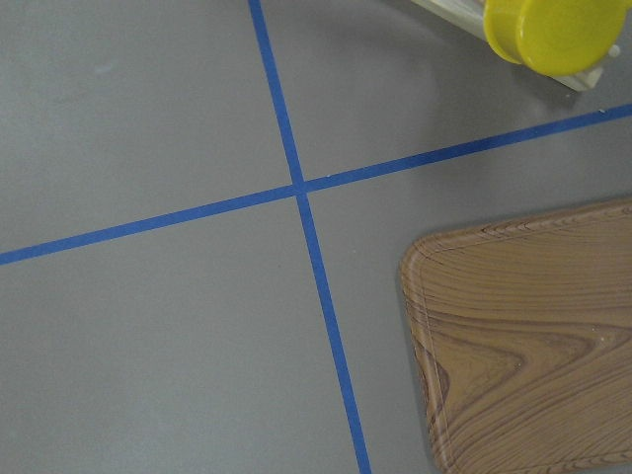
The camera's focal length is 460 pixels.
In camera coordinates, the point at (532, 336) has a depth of 381 mm.
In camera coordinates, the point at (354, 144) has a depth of 398 mm.
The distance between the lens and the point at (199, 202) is 405 mm.
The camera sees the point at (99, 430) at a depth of 416 mm.
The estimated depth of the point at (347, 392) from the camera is 404 mm.
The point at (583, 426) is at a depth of 381 mm.
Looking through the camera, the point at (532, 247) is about 379 mm away.
